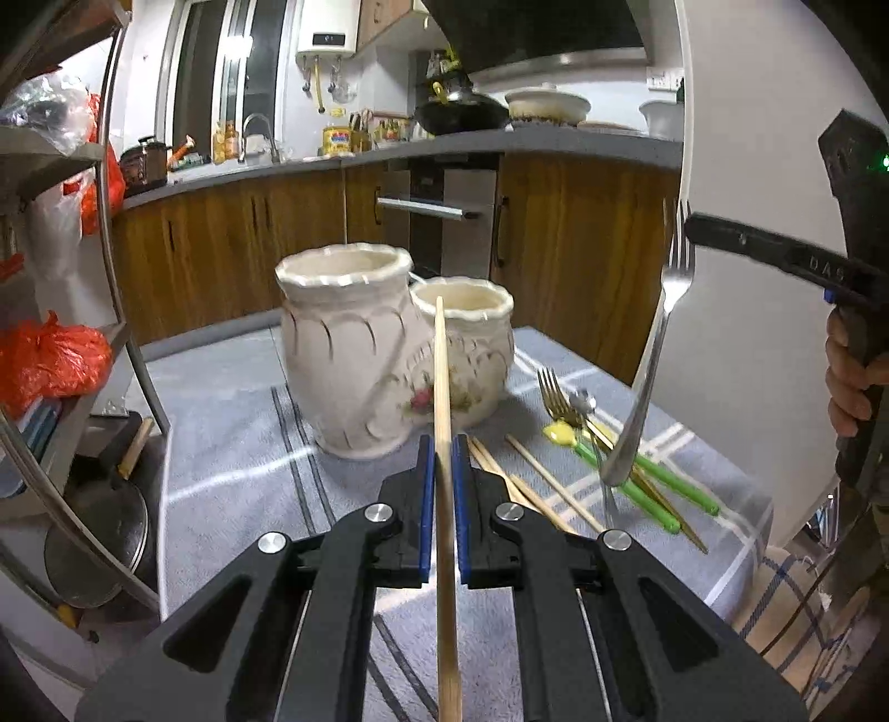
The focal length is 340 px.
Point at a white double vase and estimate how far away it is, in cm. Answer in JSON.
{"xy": [388, 356], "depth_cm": 19.5}
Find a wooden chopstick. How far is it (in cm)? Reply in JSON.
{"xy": [442, 389], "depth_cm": 14.9}
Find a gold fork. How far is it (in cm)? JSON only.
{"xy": [556, 395], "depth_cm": 31.0}
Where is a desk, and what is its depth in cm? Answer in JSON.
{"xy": [233, 456], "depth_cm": 22.1}
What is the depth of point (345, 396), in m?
0.194
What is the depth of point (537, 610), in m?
0.046
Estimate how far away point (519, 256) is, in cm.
64.8
